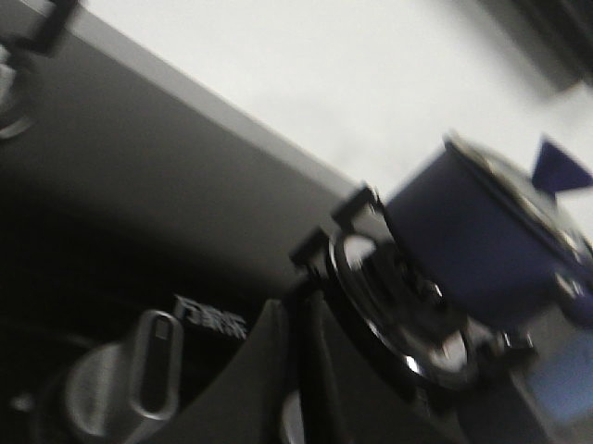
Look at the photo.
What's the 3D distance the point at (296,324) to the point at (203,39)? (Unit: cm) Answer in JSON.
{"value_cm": 35.8}
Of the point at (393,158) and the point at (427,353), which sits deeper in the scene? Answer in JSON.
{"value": "point at (393,158)"}
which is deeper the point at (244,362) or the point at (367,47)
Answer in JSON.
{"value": "point at (367,47)"}
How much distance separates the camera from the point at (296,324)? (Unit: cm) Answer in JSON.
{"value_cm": 30.9}
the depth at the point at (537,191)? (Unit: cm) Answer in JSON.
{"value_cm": 36.5}
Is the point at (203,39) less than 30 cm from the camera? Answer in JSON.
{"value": false}
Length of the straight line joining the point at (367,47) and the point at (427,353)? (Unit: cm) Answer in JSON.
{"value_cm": 36.7}
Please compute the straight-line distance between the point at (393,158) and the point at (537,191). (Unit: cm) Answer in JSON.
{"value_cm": 31.4}
